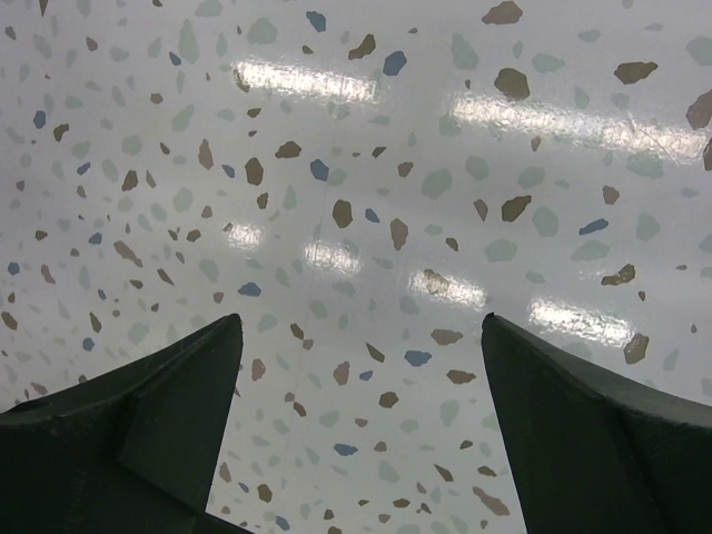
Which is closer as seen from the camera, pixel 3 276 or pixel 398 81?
pixel 398 81

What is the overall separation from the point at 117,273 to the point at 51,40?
18.3 cm

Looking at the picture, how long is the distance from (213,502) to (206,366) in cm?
35.8

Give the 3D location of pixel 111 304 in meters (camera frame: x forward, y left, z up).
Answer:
(0.379, 0.221, -0.027)

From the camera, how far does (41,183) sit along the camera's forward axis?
368 millimetres

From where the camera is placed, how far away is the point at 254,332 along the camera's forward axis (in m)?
0.343

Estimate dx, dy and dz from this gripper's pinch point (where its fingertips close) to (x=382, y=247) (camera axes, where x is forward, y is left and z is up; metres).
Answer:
(0.147, -0.013, 0.036)

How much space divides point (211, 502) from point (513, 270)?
34.4cm

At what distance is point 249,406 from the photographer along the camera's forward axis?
0.363 m

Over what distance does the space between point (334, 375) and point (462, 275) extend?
124 mm

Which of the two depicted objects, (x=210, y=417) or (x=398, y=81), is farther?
(x=398, y=81)

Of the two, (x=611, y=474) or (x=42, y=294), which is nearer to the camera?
(x=611, y=474)

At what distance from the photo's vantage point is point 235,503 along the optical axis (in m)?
0.396

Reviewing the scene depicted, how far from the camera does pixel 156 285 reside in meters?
0.359

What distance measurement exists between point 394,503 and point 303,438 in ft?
0.291

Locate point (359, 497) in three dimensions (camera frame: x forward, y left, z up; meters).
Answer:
(0.354, 0.004, -0.182)

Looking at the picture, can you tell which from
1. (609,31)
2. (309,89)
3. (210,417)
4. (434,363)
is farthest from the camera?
(434,363)

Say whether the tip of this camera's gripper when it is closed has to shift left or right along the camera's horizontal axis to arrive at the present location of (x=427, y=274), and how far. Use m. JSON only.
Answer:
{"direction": "right", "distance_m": 0.043}

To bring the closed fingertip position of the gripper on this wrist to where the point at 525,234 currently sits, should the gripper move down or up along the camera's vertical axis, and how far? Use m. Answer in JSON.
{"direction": "up", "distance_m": 0.042}

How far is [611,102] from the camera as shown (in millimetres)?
238

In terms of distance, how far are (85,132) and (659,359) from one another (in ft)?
1.442

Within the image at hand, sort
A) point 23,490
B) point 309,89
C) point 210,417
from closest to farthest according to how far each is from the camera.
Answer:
point 23,490 → point 210,417 → point 309,89

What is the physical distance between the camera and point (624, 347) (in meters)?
0.268

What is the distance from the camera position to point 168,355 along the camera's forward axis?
0.104m

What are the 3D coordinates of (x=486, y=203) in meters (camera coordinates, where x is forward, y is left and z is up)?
(0.270, -0.075, 0.044)

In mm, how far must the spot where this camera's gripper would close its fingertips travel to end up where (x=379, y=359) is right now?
175

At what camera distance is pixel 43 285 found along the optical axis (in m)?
0.397
